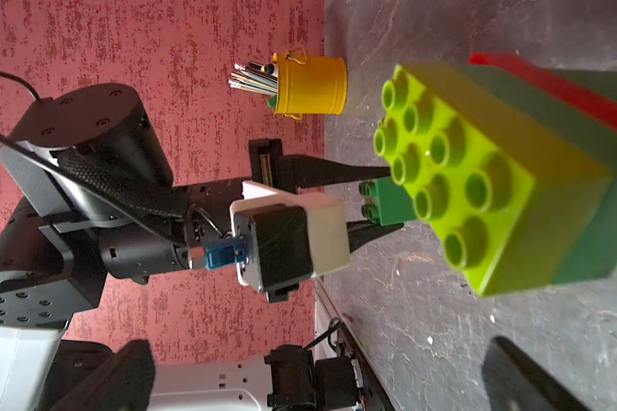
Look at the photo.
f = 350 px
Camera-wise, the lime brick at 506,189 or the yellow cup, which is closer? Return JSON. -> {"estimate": "lime brick"}
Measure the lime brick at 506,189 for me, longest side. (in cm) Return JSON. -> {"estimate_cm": 6.1}
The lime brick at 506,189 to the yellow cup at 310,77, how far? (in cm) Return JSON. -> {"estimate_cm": 50.4}
